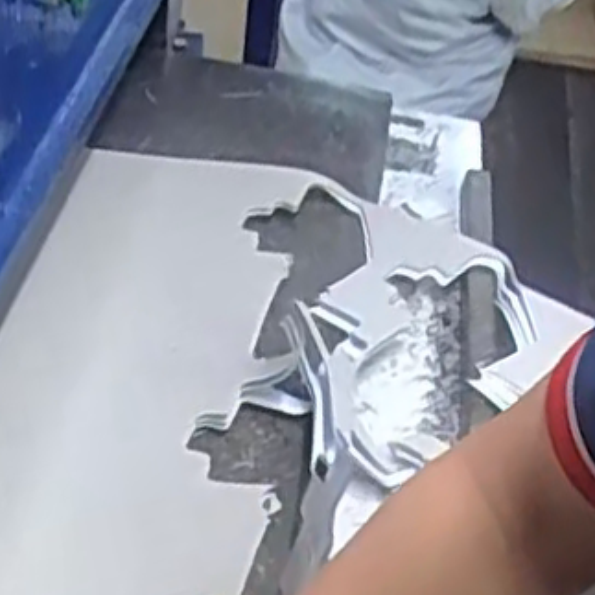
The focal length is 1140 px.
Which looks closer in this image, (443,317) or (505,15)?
(443,317)

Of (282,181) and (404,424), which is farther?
(282,181)

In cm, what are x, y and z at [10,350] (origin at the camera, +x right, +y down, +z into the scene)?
(-23.0, 4.3, 90.1)

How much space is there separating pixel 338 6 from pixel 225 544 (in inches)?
46.57

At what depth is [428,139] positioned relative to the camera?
1.270 m

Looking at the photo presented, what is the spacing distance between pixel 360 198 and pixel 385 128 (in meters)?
0.169

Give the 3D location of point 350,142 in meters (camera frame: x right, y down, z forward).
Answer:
(0.053, -0.156, 1.170)

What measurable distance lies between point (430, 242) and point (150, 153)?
0.909ft

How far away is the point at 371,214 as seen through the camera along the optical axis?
1.086 metres

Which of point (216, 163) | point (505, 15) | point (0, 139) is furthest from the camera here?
point (505, 15)

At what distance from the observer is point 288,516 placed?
0.767m

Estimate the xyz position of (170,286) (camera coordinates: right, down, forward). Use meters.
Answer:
(-0.117, -0.010, 1.042)

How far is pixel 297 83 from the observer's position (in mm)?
1269

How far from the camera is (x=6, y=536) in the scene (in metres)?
0.697

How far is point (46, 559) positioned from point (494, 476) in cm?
34.4

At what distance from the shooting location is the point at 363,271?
99.8cm

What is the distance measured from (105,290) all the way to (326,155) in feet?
0.951

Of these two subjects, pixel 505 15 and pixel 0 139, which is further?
pixel 505 15

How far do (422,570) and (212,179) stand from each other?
66.9 cm

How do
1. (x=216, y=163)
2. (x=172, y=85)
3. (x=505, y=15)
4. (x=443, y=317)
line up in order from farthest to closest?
1. (x=505, y=15)
2. (x=172, y=85)
3. (x=216, y=163)
4. (x=443, y=317)

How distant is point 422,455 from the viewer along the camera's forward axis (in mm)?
862

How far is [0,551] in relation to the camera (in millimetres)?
689

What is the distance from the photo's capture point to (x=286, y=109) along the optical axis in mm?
1214
